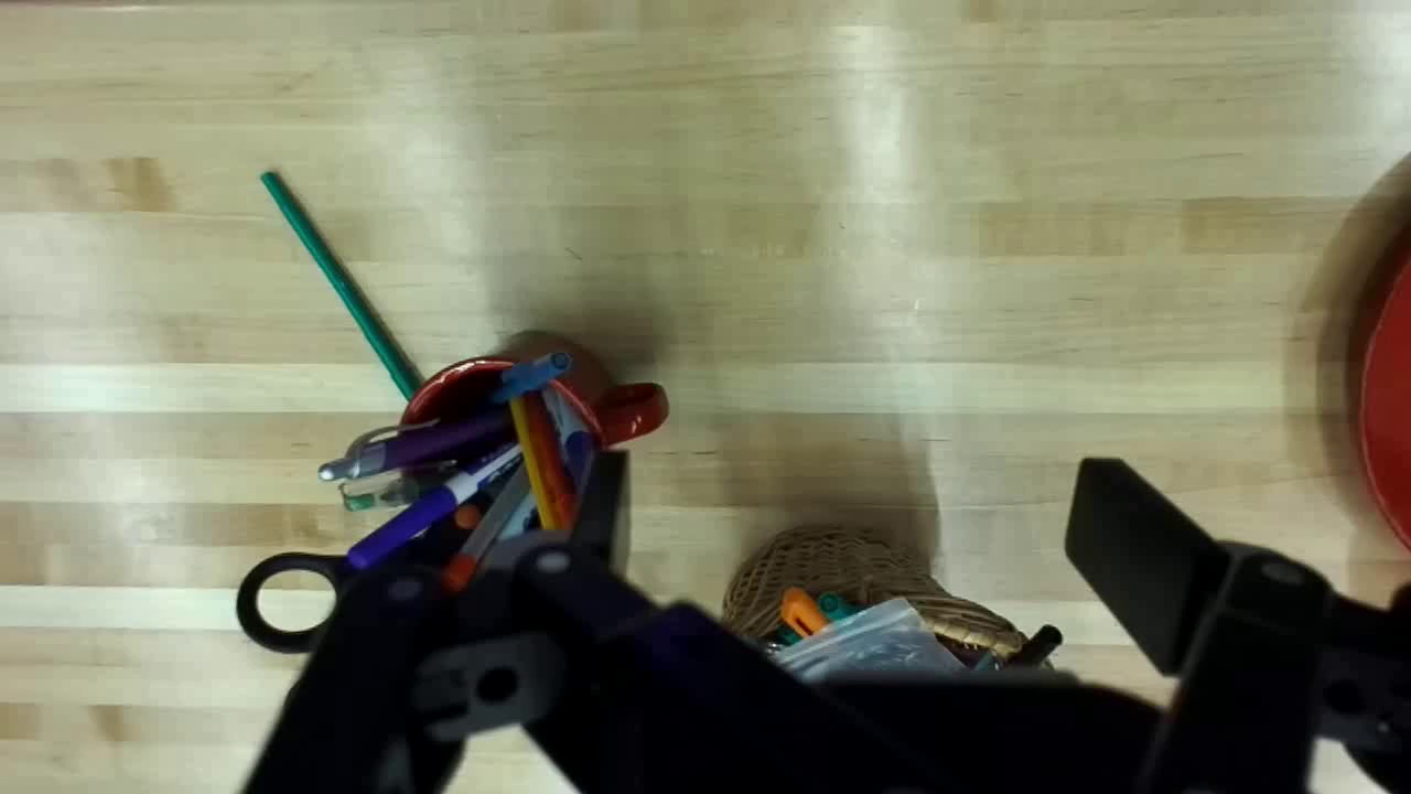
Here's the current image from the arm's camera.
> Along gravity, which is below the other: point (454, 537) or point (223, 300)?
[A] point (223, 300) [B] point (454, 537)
[A]
